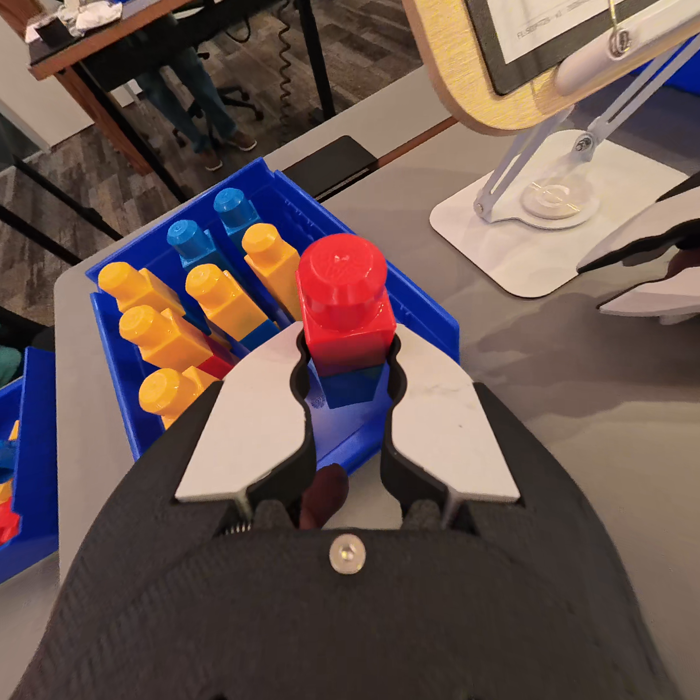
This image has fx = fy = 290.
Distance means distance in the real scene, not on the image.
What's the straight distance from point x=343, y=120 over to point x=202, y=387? 516 mm.
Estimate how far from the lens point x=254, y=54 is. 2737 mm.
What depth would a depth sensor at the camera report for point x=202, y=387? 185 mm.
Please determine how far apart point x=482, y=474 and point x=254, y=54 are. 3962 mm.
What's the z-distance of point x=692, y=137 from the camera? 325 mm.
